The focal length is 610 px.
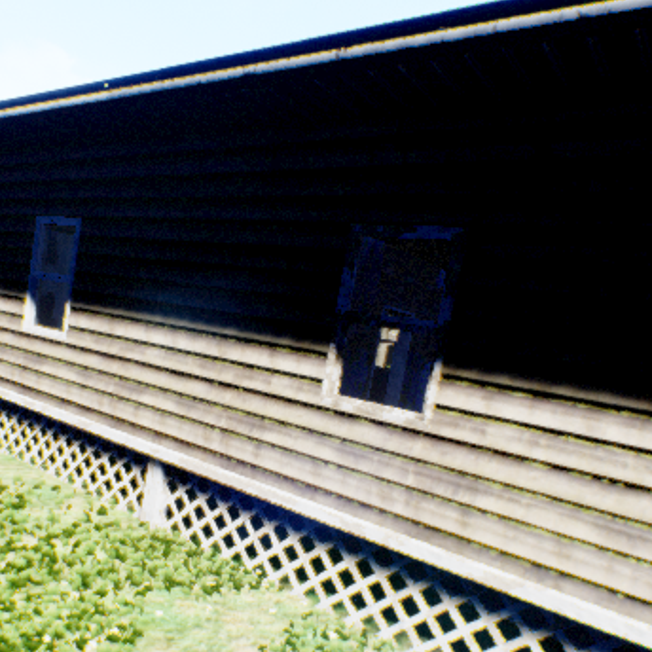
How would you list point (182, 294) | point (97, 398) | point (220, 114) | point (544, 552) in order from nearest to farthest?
point (544, 552), point (220, 114), point (182, 294), point (97, 398)

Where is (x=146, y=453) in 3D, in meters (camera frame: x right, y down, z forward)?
(-2.07, 1.48, 6.65)

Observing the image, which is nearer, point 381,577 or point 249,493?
point 381,577

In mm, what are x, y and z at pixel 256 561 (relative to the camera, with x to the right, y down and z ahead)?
(-692, 2330, 5718)

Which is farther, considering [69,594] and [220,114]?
[220,114]

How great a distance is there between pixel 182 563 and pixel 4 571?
1.64 m

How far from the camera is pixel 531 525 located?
4.44 metres

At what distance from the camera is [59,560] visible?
17.0ft

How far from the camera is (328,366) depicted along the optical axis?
5.44m

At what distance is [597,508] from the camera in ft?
13.9

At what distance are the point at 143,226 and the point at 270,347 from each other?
2.38 m

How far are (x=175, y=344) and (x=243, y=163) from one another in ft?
6.56

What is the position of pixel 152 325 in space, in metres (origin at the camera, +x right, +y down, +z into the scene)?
(-1.99, 0.00, 6.71)

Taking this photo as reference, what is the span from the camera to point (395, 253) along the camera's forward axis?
10.4 m

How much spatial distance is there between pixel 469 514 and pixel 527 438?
73 cm

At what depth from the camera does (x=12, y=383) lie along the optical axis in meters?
8.13

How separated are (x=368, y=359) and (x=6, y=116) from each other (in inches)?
245

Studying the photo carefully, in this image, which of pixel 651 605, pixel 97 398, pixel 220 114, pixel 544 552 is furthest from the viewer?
pixel 97 398

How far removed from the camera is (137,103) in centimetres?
555

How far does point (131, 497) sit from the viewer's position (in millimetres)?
6732

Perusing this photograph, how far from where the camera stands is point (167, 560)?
5.66 m

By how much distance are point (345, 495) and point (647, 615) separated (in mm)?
2259

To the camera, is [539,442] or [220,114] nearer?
[539,442]
